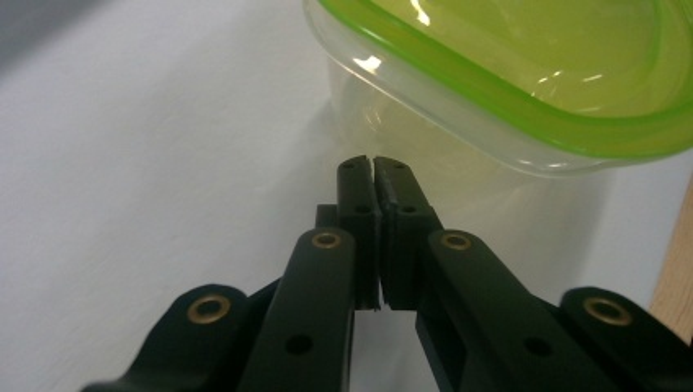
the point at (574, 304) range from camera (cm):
6
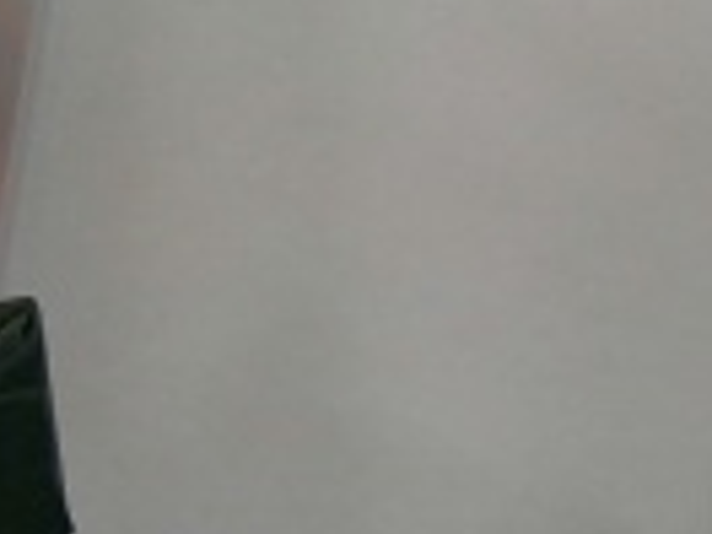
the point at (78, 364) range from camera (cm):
17
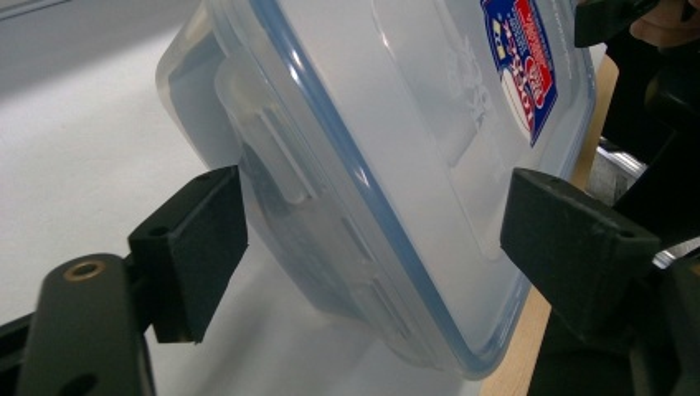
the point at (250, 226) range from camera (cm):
15
